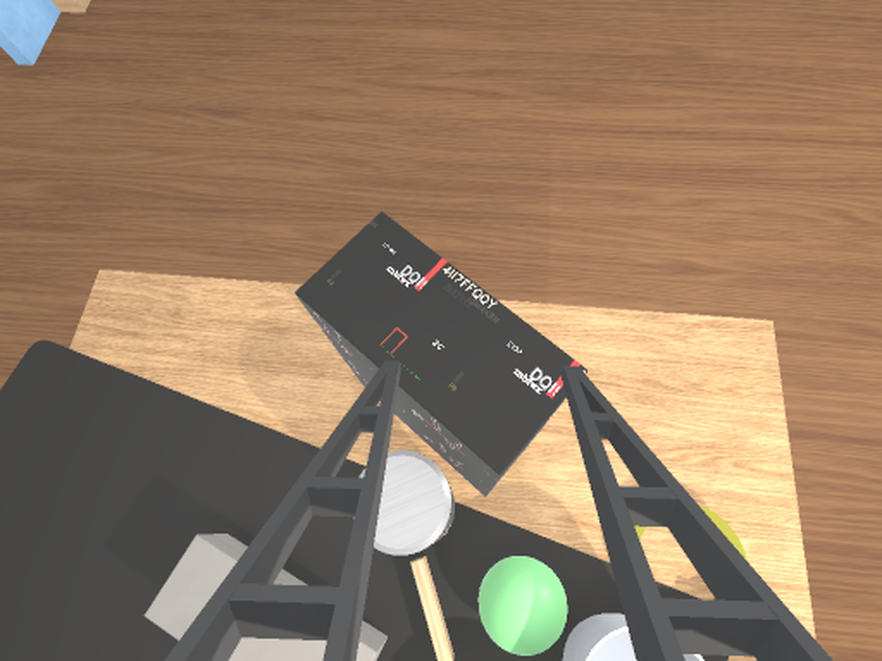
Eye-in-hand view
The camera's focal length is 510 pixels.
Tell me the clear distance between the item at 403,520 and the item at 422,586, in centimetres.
0.7

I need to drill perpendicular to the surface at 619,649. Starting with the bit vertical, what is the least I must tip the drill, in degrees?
0

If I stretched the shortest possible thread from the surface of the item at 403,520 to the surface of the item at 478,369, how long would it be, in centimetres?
1.3

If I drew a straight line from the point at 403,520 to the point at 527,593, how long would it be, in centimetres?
11.1

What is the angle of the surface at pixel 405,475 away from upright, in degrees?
90

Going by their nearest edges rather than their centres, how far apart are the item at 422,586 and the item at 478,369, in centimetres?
7.0

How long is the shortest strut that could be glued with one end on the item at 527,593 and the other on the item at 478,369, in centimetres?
4.9

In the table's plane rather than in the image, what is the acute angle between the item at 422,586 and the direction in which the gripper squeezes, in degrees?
70

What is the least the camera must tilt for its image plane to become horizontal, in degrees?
21

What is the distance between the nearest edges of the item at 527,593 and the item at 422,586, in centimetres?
3.0

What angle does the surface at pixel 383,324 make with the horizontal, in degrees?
0

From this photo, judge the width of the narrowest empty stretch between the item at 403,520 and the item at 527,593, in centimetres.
4.4

